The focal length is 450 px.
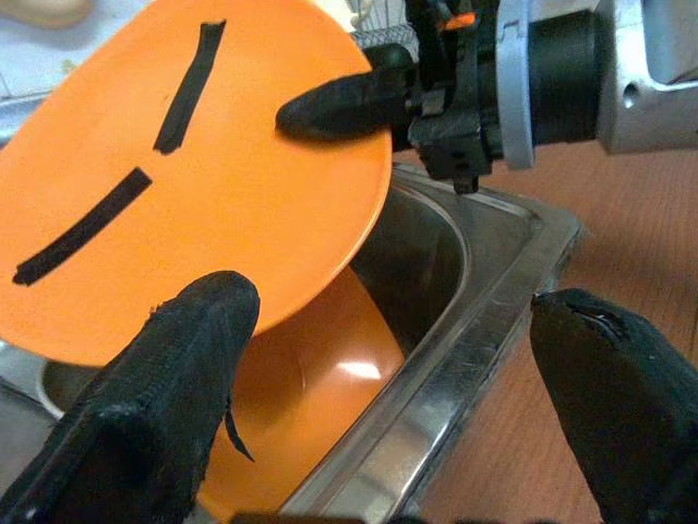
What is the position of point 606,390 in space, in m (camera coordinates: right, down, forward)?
(0.043, 0.021, 0.073)

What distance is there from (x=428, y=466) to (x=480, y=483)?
0.020 m

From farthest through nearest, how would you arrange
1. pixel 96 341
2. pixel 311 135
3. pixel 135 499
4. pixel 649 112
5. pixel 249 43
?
pixel 249 43
pixel 311 135
pixel 96 341
pixel 649 112
pixel 135 499

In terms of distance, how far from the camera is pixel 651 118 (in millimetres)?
142

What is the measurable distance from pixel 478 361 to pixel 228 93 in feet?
0.625

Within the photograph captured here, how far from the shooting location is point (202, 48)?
252mm

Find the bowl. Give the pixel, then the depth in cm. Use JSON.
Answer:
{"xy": [317, 394], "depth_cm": 29.7}

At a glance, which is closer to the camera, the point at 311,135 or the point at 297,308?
the point at 297,308

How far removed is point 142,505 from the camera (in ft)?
0.201

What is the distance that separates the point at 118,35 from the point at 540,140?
250 millimetres

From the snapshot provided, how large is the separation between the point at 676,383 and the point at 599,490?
25 mm

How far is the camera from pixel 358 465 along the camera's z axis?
0.157 m

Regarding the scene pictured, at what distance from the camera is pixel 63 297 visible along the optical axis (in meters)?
0.183

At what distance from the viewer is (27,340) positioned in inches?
6.71

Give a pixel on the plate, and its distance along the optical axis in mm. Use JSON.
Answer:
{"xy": [197, 186], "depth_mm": 211}

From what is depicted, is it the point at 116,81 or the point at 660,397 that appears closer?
the point at 660,397

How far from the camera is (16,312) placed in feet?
0.584

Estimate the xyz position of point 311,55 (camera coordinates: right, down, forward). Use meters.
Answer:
(-0.021, -0.111, 0.227)

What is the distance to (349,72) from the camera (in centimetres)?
21.3
